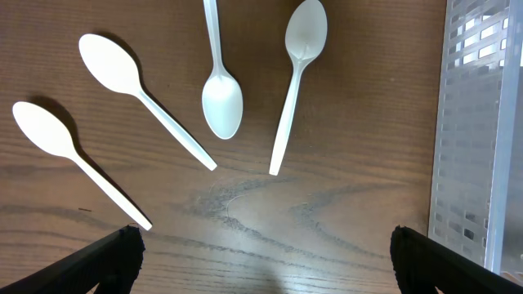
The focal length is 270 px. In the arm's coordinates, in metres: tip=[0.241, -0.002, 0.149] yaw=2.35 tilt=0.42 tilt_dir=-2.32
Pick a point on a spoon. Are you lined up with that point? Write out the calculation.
Spoon: pixel (109, 64)
Spot straight below the gripper: (265, 177)
Offset right in the image ≈ -0.148 m
Offset up in the image ≈ 0.105 m
Image right, in the arm's axes = (cos(yaw), sin(yaw)) = (cos(2.35), sin(2.35)) = (-0.703, 0.711)
Image up, in the arm's axes = (-sin(yaw), cos(yaw)) = (-0.711, -0.703)
Move = offset right × image right + offset up × image up = -0.148 × (-0.703, 0.711) + 0.105 × (-0.711, -0.703) = (0.029, -0.179) m
New position = tip + move = (0.241, -0.002) + (0.029, -0.179) = (0.270, -0.181) m
Length of the move = √(0.029² + (-0.179)²) = 0.181 m
Lined up (within 0.02 m)? 0.181 ≥ 0.02, so no
